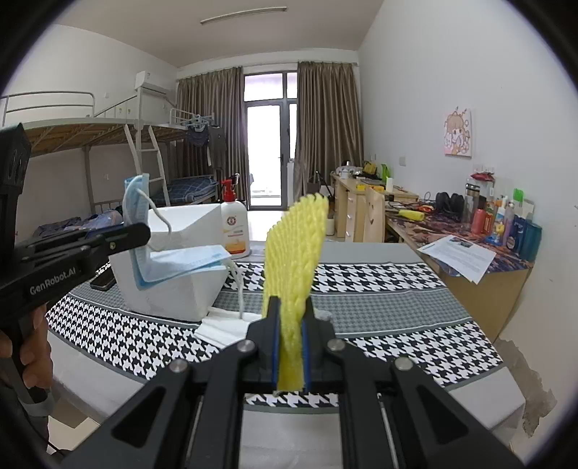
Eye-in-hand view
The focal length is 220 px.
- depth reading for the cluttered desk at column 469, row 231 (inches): 30
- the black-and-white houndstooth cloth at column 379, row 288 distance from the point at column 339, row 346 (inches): 15
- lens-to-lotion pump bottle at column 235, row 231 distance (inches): 21
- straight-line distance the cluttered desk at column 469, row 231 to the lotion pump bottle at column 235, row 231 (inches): 39
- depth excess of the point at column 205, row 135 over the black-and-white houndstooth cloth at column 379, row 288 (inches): 88
